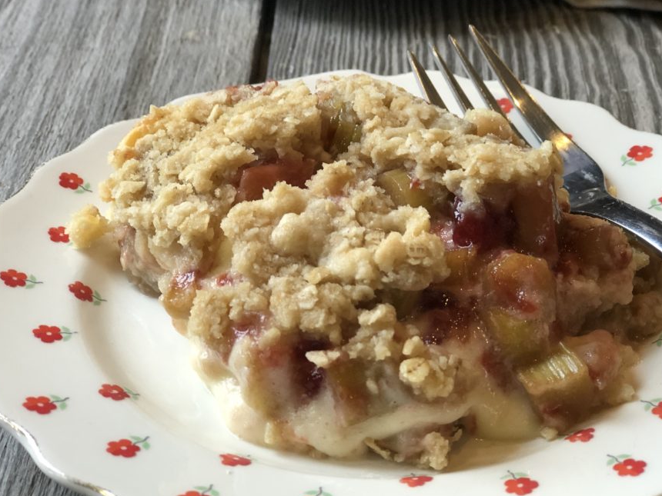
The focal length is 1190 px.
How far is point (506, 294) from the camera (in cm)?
21.0
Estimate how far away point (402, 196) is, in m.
0.221
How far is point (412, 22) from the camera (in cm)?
37.0
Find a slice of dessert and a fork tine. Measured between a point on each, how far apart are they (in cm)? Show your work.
Slice of dessert: at (372, 269), depth ≈ 20.4 cm
Fork tine: at (522, 95), depth ≈ 27.8 cm
Offset across the image ≈ 5.4 cm
Depth offset = 27.8 - 20.4 = 7.4 cm
Total distance = √(offset across the image² + depth offset²) = √(5.4² + 7.4²) = 9.2 cm
